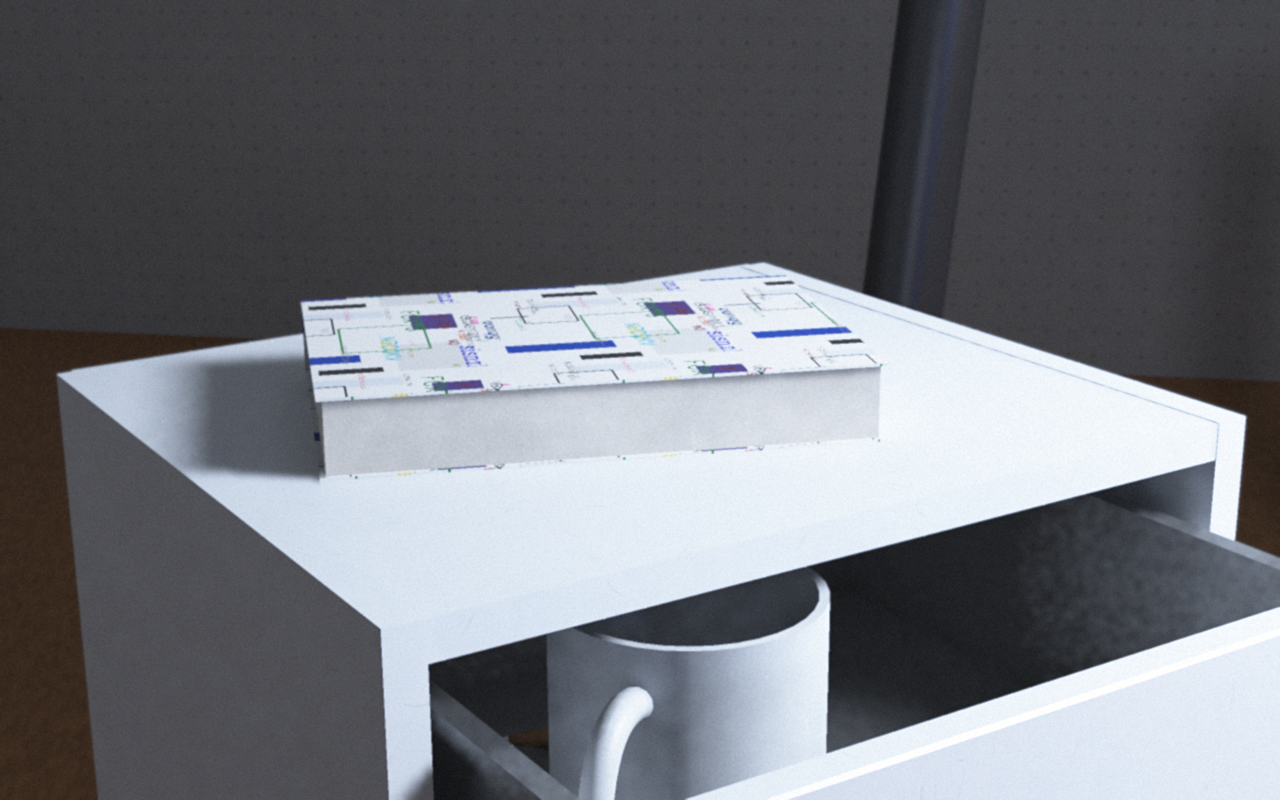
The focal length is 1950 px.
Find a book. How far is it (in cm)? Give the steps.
Location: (581, 376)
Endpoints: (308, 391), (874, 351)
Apparent size = √((874 - 308)² + (391 - 351)²) = 567 px
Actual size ≈ 18.4 cm
Depth = focal length × actual size / apparent size = 1950 × 18.4 / 567 = 63.3 cm
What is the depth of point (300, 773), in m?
0.565
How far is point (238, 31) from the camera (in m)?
4.646
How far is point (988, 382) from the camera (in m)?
0.703
